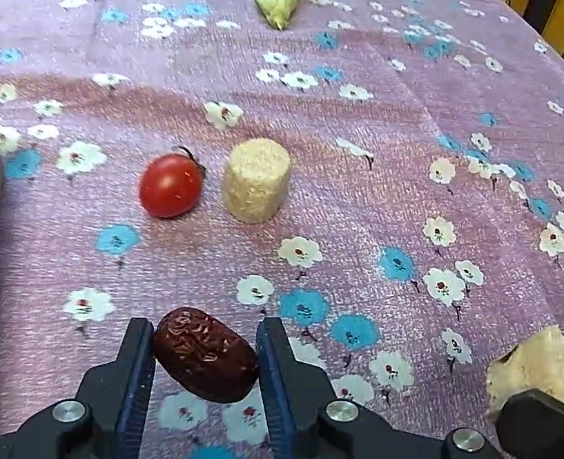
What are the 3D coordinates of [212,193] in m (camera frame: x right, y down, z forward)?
(-0.036, -0.019, 0.223)

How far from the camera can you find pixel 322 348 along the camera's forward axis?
18.3 cm

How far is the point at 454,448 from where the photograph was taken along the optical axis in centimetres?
7.1

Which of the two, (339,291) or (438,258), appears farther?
(438,258)

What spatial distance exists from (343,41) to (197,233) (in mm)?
254

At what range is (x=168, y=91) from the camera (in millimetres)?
246

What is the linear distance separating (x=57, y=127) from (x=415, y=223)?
22.3 cm

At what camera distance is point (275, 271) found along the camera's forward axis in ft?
0.663

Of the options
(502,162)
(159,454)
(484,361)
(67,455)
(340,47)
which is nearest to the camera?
(67,455)

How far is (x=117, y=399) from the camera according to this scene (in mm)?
80

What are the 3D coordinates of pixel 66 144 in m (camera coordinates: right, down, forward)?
(-0.125, -0.051, 0.223)

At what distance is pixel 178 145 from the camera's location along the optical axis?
0.241m

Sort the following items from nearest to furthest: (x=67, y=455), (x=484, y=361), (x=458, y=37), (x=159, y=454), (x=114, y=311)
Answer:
(x=67, y=455) → (x=159, y=454) → (x=114, y=311) → (x=484, y=361) → (x=458, y=37)

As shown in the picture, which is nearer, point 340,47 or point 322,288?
point 322,288

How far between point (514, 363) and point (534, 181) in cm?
25.5

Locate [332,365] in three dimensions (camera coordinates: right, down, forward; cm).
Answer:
(2.3, 5.9, 17.9)

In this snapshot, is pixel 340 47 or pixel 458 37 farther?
pixel 458 37

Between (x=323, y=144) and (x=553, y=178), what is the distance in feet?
0.728

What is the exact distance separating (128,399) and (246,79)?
0.854 ft

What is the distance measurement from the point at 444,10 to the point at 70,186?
539mm

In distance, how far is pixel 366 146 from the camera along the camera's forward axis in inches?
10.68

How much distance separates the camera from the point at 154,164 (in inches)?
7.71

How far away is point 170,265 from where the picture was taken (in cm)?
19.3
